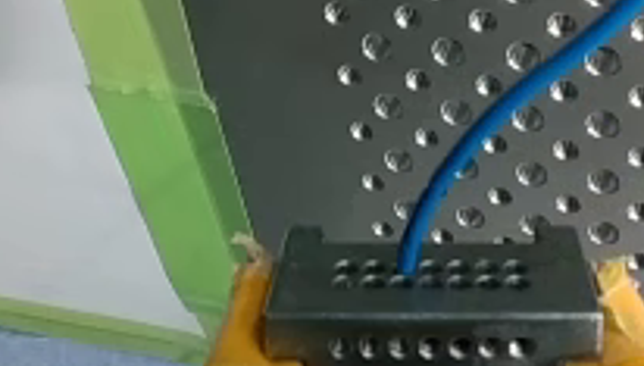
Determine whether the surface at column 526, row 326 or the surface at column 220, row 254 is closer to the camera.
the surface at column 526, row 326
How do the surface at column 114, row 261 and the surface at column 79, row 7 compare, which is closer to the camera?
the surface at column 79, row 7
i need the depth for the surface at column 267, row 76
278 mm
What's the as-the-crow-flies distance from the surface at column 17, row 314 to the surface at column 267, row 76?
223 mm
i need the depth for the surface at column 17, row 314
443 mm
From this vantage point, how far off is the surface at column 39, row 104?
329 mm
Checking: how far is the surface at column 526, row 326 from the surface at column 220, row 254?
250 mm
